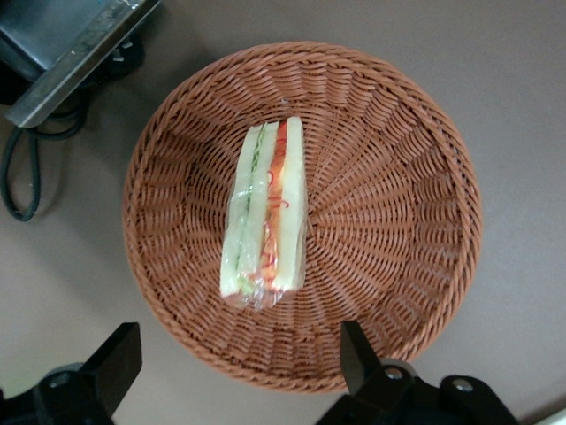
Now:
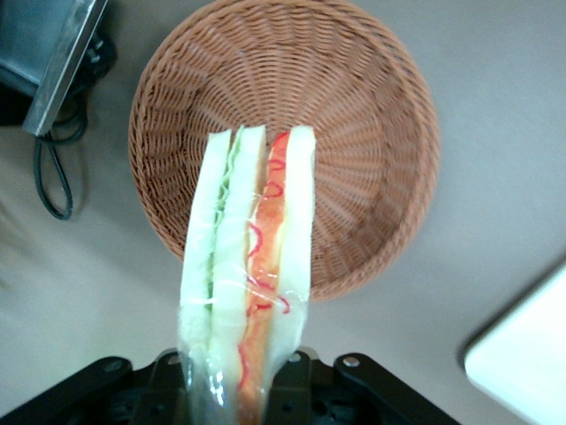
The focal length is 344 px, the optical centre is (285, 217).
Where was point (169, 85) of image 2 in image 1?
[196, 113]
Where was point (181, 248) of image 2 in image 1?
[156, 295]
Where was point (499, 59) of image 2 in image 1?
[544, 184]
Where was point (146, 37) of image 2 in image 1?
[182, 53]
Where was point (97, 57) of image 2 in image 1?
[121, 58]
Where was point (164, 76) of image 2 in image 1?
[195, 104]
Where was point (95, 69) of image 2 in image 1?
[113, 70]
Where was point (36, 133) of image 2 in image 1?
[21, 124]
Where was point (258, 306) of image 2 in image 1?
moved
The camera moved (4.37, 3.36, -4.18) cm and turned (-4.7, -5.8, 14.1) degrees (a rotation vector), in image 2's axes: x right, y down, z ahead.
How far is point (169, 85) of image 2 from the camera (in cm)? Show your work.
Match in image 1: (196, 113)
Lens distortion: small
Without the rotation = (196, 113) rotated by (4.7, 5.8, -14.1) degrees = (204, 106)
Shift in x = 204 - 169 = 35 px
Pixels from centre = 204 - 285 = -81 px
Depth = (focal length * move right - pixels from centre * move ahead) / shift = (344 * 4.37 - (-81) * (-4.18)) / 35 = (1503.28 - 338.58) / 35 = 1164.7 / 35 = 33.3 cm
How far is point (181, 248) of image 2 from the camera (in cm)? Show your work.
Match in image 1: (156, 295)
Lens distortion: small
Without the rotation = (156, 295) rotated by (4.7, 5.8, -14.1) degrees = (214, 288)
Shift in y = 288 - 248 = 40 px
Pixels from centre = 288 - 217 = 71 px
Depth = (focal length * move down - pixels from centre * move ahead) / shift = (344 * 3.36 - 71 * (-4.18)) / 40 = (1155.84 - (-296.78)) / 40 = 1452.62 / 40 = 36.3 cm
